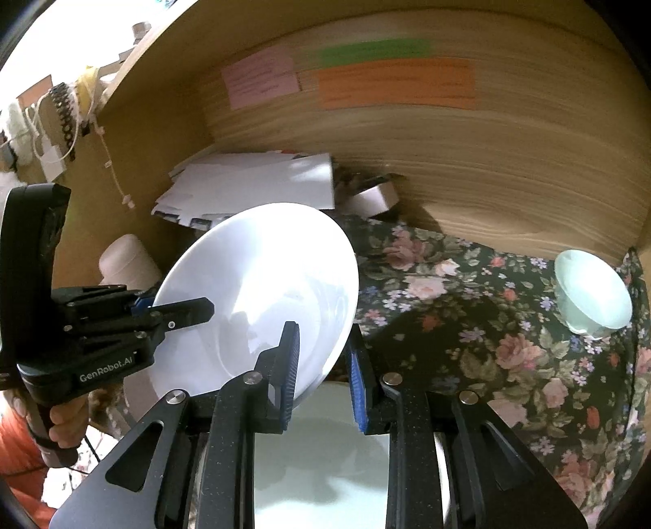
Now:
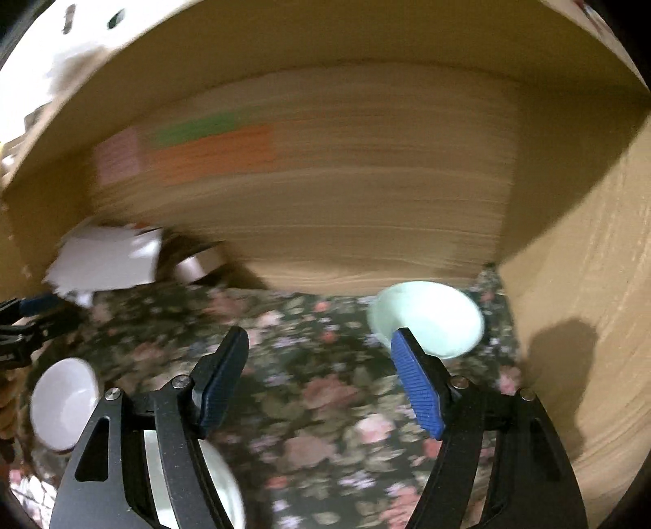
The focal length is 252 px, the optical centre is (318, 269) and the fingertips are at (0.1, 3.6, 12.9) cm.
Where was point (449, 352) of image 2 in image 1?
[606, 325]
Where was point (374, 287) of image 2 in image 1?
[542, 249]
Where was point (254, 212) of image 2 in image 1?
[442, 147]
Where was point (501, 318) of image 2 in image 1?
[641, 302]
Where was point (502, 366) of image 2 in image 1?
[640, 347]
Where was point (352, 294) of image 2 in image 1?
[523, 252]
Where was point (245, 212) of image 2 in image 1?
[432, 146]
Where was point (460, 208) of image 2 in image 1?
[619, 186]
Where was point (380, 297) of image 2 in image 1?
[555, 261]
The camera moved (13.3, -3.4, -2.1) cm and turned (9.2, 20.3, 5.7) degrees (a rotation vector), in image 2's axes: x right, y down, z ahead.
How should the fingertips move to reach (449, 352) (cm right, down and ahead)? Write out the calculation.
Same point in image 1: (606, 325)
Lens distortion: too large to triangulate
Estimated depth ≈ 27.6 cm
Right of the camera ≈ 16.6 cm
Down from the camera ≈ 10.6 cm
From the fingertips = (right, down, depth) - fingertips = (16.6, 10.6, 27.6) - (0.1, 3.6, 12.9) = (16.5, 7.0, 14.7) cm
Between the fingers? no
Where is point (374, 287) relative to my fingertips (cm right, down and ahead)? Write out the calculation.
Same point in image 1: (542, 249)
Lens distortion: too large to triangulate
Estimated depth ≈ 38.1 cm
Right of the camera = (x - centre x) * depth / focal length = (374 - 318) * 38.1 / 252 = 8.5 cm
Down from the camera = (y - centre y) * depth / focal length = (287 - 269) * 38.1 / 252 = 2.7 cm
From the fingertips = (right, down, depth) - fingertips = (8.5, 2.7, 38.1) - (0.1, 3.6, 12.9) = (8.4, -0.9, 25.2) cm
Between the fingers? no
